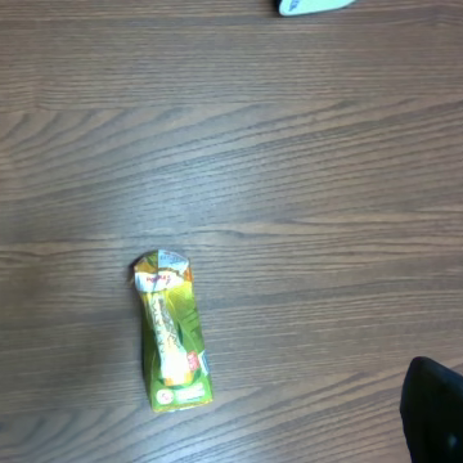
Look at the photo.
the packet at (175, 365) len: 140 mm
the packet at (175, 365) width across: 51 mm
the packet at (175, 365) depth estimate: 357 mm
